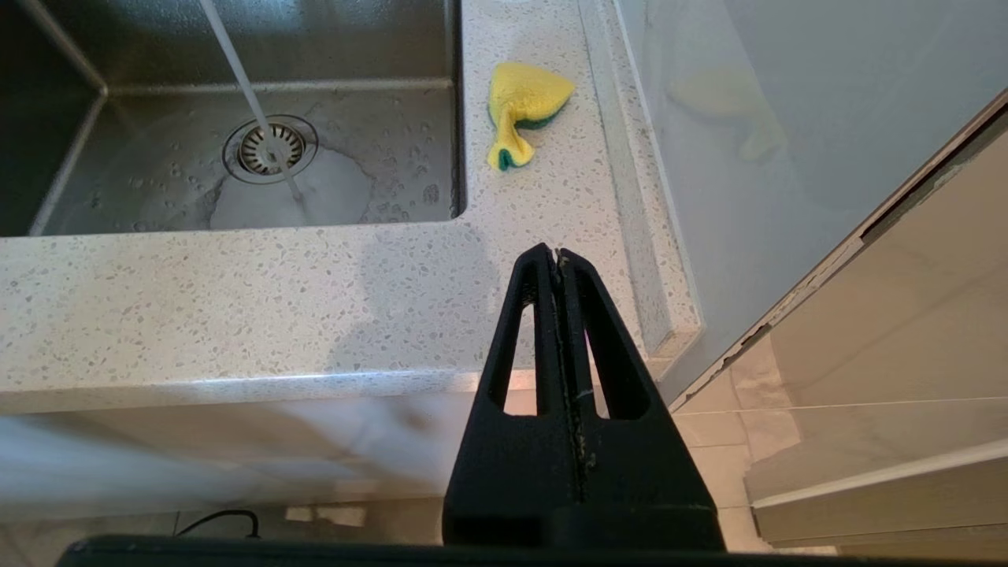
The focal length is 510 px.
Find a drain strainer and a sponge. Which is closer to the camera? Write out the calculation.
Drain strainer: at (250, 160), depth ≈ 64.1 cm
Sponge: at (530, 91), depth ≈ 36.4 cm
Comparison: 36.4 < 64.1
Closer: sponge
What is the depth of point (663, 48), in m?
0.300
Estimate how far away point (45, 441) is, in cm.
34.7
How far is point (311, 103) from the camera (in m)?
0.692
